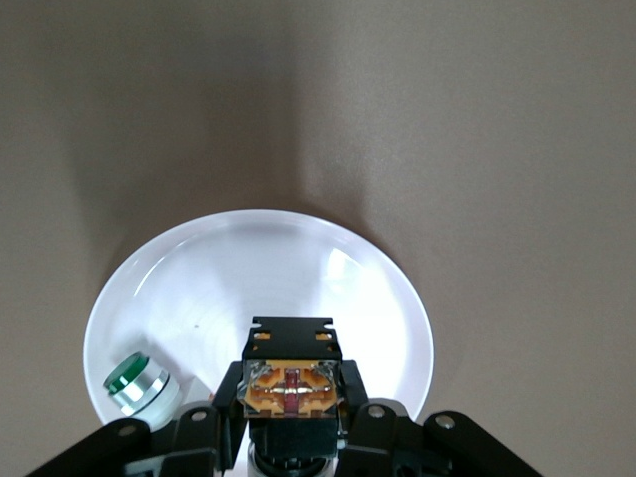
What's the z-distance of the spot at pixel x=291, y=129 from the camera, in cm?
About 18cm
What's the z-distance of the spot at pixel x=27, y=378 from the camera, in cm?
About 22cm
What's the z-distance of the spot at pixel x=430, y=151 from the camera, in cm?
About 19cm
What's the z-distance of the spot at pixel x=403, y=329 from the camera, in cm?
About 21cm
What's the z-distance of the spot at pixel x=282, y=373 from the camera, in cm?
About 12cm
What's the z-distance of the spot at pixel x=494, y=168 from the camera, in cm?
About 20cm
